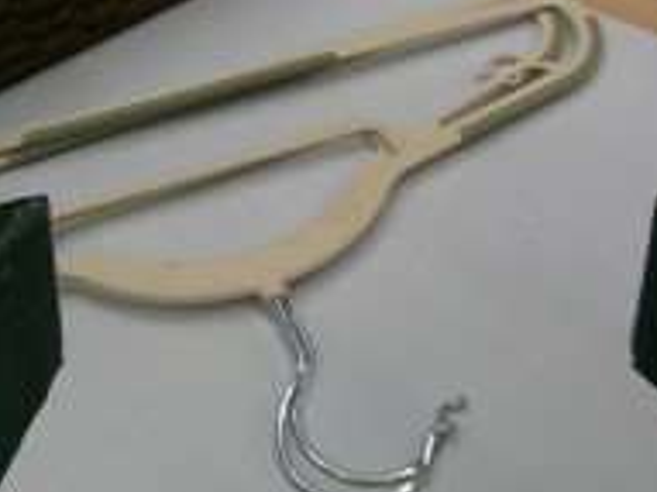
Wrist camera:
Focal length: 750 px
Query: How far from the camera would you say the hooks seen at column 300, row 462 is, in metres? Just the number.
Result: 0.227
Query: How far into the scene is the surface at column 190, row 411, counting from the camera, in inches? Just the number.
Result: 9.4
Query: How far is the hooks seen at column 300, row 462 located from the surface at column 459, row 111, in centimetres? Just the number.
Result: 17.9
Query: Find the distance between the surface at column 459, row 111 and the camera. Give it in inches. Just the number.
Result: 13.3
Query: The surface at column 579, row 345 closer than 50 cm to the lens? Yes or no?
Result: yes
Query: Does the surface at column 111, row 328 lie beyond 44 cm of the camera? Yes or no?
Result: no
